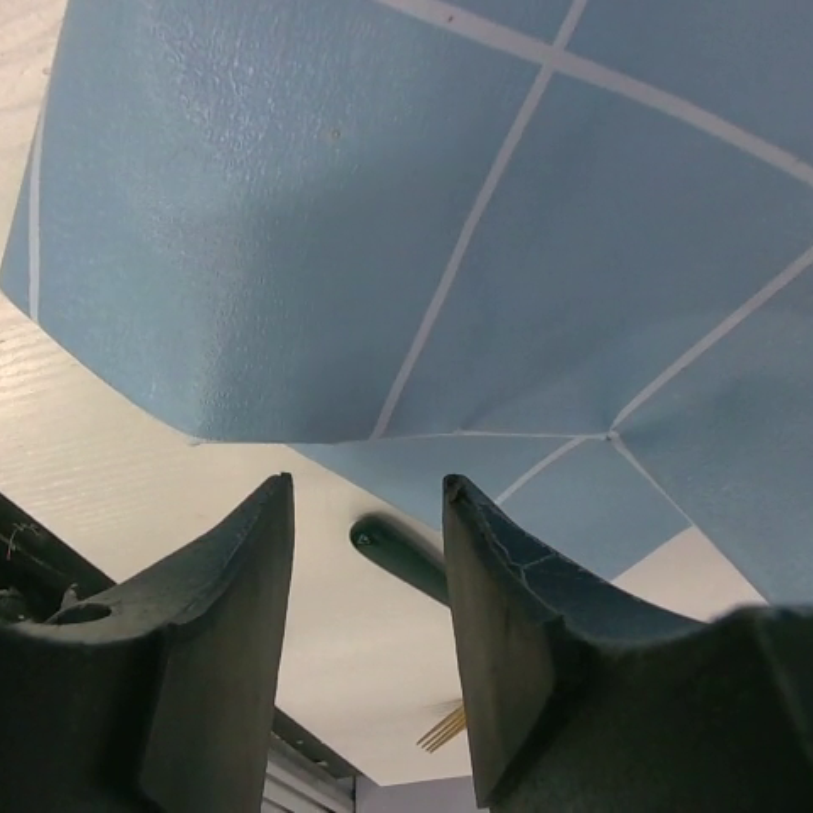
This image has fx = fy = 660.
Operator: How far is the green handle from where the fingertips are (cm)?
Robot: 7.6 cm
